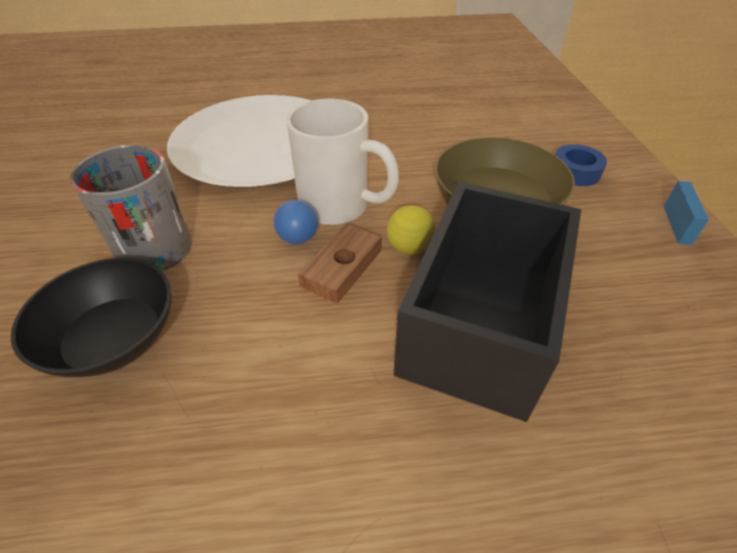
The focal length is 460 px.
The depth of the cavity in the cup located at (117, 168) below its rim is 8.3 cm.
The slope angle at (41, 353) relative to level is 57 deg.
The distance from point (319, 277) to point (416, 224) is 9.1 cm.
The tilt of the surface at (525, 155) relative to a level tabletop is 70 deg.
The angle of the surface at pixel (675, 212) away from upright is 0 deg.
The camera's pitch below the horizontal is 46 deg.
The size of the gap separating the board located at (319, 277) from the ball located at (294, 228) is 1.7 cm.
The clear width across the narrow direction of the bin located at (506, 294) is 7.9 cm.
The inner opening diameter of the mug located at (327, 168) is 6.4 cm.
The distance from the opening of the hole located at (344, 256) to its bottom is 1.4 cm.
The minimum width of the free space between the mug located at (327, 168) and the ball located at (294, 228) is 0.8 cm.
